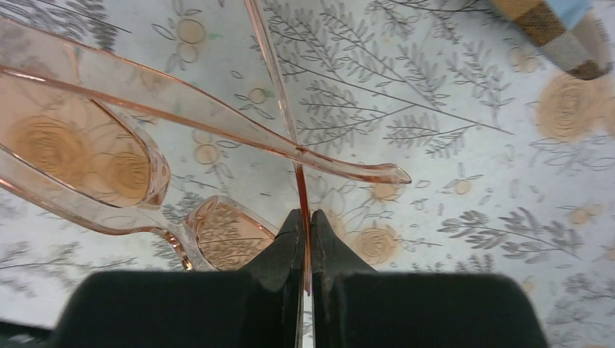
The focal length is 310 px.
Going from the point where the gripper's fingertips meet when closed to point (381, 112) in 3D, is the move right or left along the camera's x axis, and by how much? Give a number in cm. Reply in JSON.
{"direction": "right", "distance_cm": 4.0}

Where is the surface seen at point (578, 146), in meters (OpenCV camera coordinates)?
(0.164, -0.019, 0.190)

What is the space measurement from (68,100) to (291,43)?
11.5 cm

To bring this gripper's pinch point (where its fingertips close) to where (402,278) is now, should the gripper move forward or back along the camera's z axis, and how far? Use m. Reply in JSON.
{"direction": "back", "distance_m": 0.116}

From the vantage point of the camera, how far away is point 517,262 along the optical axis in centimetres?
21.3

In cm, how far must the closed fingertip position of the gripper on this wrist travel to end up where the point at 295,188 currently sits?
3.4

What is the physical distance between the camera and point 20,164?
162 mm

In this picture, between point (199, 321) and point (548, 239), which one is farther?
point (548, 239)

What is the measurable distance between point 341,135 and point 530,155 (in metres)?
0.118

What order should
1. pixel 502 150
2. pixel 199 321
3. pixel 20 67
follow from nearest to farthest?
pixel 199 321, pixel 20 67, pixel 502 150

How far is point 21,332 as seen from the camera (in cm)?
19.3

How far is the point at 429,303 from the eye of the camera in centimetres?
3.1

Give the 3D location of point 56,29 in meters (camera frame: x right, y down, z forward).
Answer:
(-0.118, -0.069, 0.144)

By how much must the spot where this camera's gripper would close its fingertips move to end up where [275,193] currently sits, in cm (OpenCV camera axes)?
(-1.9, -0.9, 3.1)

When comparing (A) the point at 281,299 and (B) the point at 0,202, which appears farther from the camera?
(B) the point at 0,202

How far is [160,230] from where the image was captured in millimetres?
181

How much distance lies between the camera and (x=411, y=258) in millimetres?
204

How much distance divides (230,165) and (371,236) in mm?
95

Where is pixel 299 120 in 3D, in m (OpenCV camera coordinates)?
(-0.006, -0.031, 0.169)

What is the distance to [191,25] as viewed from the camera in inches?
5.87

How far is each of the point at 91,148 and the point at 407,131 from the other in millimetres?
170

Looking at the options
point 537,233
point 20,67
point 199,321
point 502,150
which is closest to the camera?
point 199,321

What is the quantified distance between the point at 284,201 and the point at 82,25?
0.427 ft

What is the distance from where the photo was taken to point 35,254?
178mm

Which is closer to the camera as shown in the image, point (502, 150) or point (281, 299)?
point (281, 299)

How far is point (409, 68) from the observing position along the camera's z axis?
0.542ft

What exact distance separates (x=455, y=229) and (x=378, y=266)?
55mm
